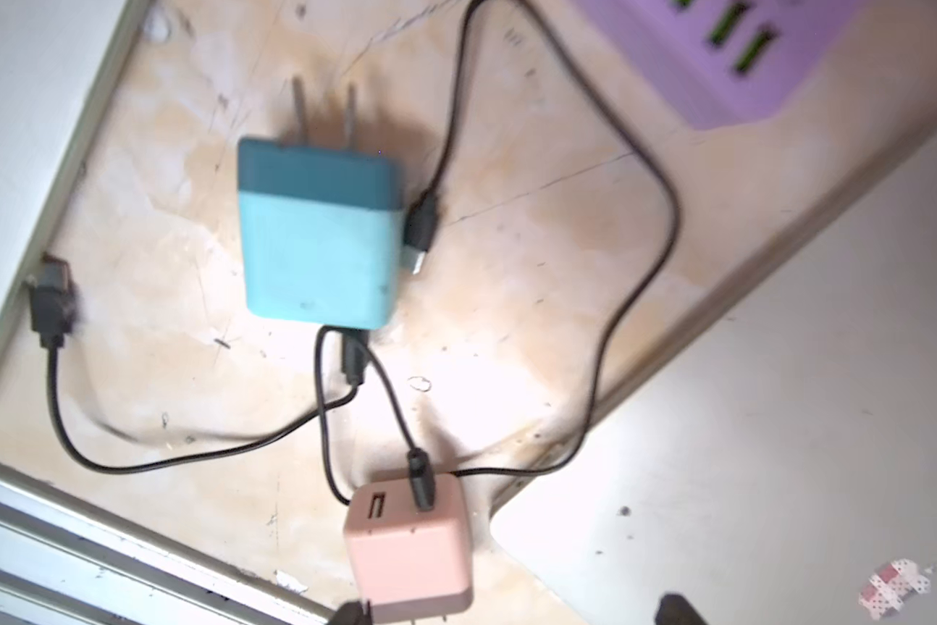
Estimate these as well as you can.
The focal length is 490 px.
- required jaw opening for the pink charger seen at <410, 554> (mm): 41
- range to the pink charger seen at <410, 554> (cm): 16
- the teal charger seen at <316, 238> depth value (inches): 5
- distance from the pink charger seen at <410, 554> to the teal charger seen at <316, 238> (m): 0.10
